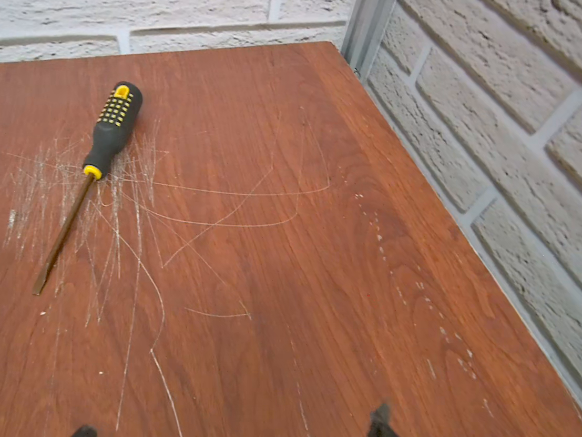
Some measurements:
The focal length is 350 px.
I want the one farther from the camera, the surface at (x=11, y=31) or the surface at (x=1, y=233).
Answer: surface at (x=11, y=31)
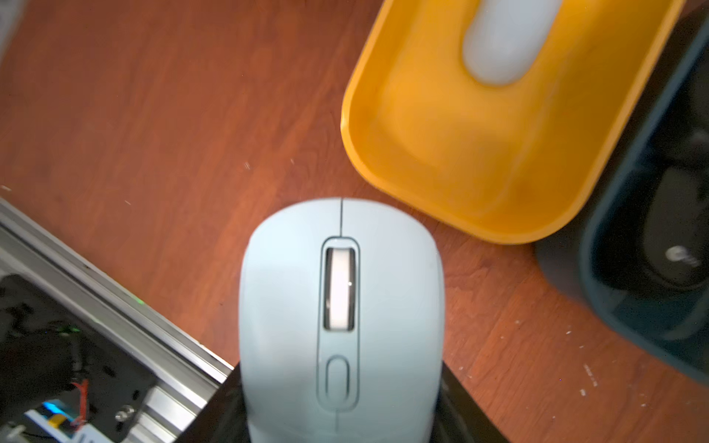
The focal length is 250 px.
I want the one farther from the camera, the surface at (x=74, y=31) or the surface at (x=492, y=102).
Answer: surface at (x=74, y=31)
